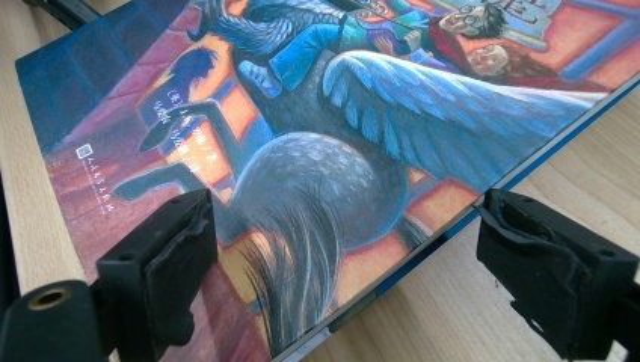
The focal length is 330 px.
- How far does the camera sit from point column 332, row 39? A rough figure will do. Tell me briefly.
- 13 cm or so.
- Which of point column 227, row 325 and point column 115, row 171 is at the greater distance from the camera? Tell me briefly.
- point column 115, row 171
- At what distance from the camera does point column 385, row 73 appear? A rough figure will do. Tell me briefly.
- I'd estimate 12 cm.
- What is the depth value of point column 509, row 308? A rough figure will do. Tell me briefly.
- 13 cm.
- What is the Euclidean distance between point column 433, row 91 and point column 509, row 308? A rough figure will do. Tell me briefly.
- It's about 9 cm.
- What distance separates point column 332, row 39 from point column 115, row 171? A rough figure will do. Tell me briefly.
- Close to 9 cm.
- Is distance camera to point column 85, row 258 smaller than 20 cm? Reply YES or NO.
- YES
